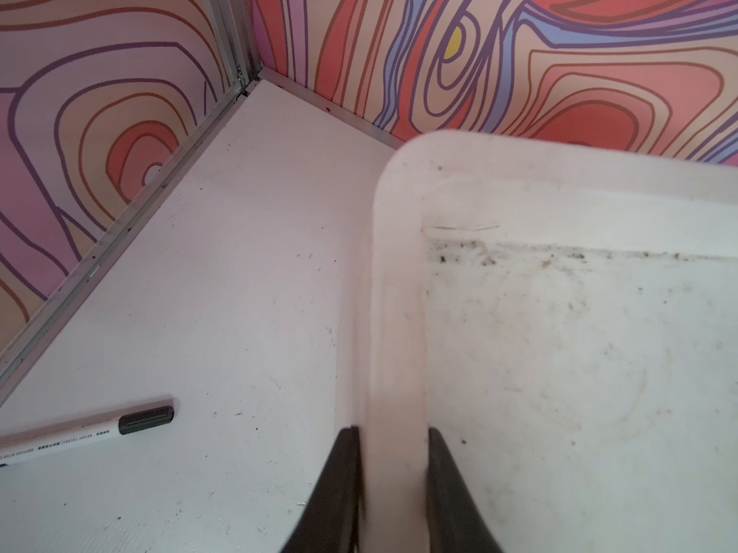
Looking at this photo, what's the depth of the point at (256, 378)? Use a full sentence.
Answer:
The estimated depth of the point at (256, 378) from the camera is 13 in.
Report the point-to-point distance between the point at (653, 18) and the point at (484, 220). Use a full sentence.
Answer:
A straight line from the point at (653, 18) to the point at (484, 220) would be 11 in long.
I want to know how far the point at (593, 514) is from the camera. Use a full sentence.
Answer:
Seen from the camera, the point at (593, 514) lies at a depth of 4 in.
How much distance separates the camera from the point at (672, 404)? Use a full sentence.
Answer:
The distance between the lens and the point at (672, 404) is 5 in.
